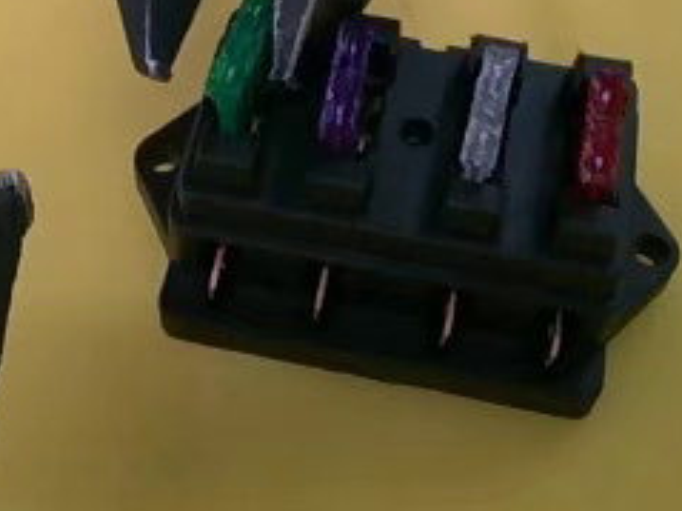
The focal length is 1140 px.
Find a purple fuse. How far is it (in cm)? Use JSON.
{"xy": [346, 87], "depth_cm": 15.7}
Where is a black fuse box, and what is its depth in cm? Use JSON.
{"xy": [383, 266], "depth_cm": 15.4}
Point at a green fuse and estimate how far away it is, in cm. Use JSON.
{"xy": [238, 72], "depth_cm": 15.9}
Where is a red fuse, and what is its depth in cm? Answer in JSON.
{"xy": [606, 92], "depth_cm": 15.4}
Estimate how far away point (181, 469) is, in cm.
16.3
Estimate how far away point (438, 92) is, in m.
0.164
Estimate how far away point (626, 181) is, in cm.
15.3
